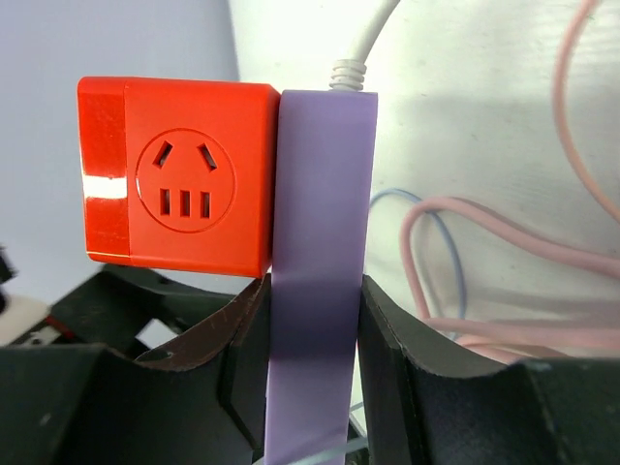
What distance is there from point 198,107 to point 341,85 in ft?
0.153

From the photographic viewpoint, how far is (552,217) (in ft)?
0.535

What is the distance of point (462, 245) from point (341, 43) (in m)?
0.181

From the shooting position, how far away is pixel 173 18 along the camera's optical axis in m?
0.548

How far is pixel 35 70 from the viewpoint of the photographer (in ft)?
1.636

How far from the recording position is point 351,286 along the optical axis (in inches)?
4.99

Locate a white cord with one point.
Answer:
(363, 40)

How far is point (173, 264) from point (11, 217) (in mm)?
571

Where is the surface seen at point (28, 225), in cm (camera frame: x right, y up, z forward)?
(-42.0, 1.9, 54.6)

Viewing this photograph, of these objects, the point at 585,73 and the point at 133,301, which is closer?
the point at 585,73

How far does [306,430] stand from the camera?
0.459 ft

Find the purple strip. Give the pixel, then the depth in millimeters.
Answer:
(320, 243), 123 millimeters

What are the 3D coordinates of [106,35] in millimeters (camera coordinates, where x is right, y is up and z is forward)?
(-293, 281, 520)

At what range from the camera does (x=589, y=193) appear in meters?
0.147

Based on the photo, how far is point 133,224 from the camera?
11.7 centimetres

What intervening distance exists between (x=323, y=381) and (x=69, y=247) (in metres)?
0.585

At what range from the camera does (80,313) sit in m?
0.235

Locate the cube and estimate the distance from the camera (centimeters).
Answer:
(179, 178), 11.3 centimeters

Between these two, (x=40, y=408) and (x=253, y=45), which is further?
(x=253, y=45)

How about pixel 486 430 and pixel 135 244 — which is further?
pixel 135 244
